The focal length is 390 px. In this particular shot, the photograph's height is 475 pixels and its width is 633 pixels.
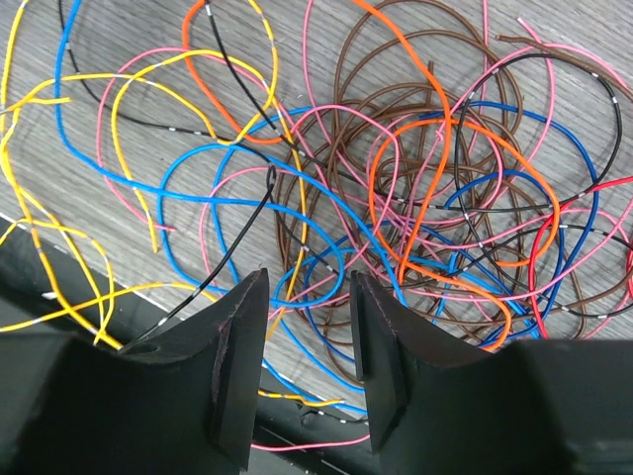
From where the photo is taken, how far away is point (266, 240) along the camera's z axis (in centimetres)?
18.4

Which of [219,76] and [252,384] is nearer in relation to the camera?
[252,384]

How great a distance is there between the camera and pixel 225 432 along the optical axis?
0.082 m

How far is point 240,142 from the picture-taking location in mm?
175

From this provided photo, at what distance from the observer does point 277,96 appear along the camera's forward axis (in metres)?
0.169

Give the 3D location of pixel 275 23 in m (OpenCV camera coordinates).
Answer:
(-0.018, -0.091, 0.163)

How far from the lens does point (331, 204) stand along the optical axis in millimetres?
177

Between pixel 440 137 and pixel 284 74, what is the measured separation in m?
0.072

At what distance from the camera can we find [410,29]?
160 mm

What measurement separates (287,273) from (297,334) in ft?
0.112

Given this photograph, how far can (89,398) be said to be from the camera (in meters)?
0.040

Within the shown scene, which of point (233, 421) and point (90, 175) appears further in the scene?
point (90, 175)

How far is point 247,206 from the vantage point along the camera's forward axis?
0.594 feet

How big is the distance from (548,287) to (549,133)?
65 mm

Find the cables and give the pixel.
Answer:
(396, 198)

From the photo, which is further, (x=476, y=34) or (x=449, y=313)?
(x=449, y=313)

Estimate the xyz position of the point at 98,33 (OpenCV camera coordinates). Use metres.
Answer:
(-0.098, -0.091, 0.170)

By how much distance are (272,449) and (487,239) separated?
15.9cm
